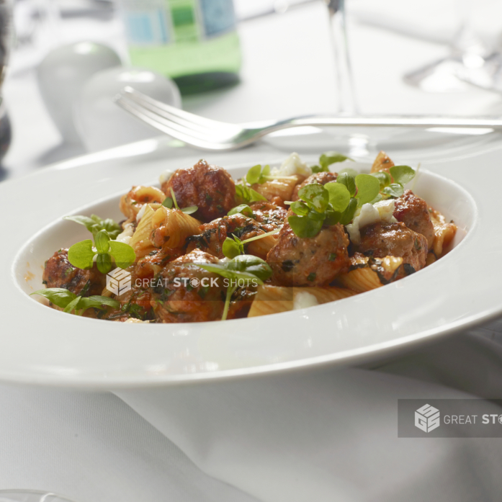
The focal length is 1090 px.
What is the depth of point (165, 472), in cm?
32.3
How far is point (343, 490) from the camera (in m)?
0.296
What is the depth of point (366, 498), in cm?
29.4
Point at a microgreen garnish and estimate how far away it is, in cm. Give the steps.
Position in the image: (75, 300)
Opposite edges: (32, 294), (118, 306)
Size in pixels = sqrt((118 - 32)**2 + (306 - 294)**2) = 87 px
Physical size ~ 3.0 cm
Depth = focal length * physical size / size in pixels = 1090 * 3.0 / 87 = 37.6 cm
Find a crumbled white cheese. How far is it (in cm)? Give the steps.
Position in the image: (370, 217)
Opposite edges: (347, 232), (394, 203)
Size in pixels = sqrt((394 - 347)**2 + (232 - 203)**2) = 55 px
Physical size ~ 1.9 cm
Depth = focal length * physical size / size in pixels = 1090 * 1.9 / 55 = 37.7 cm
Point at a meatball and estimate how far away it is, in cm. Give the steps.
Position in the image: (308, 256)
Opposite edges: (271, 266), (348, 243)
Size in pixels = sqrt((348 - 271)**2 + (266 - 243)**2) = 80 px
Physical size ~ 2.6 cm
Depth = focal length * physical size / size in pixels = 1090 * 2.6 / 80 = 35.4 cm
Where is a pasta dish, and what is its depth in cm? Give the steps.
Position in the image: (248, 242)
Opposite edges: (42, 274), (438, 213)
Size in pixels = sqrt((438 - 42)**2 + (274 - 213)**2) = 401 px
Physical size ~ 14.0 cm
Depth = focal length * physical size / size in pixels = 1090 * 14.0 / 401 = 38.1 cm
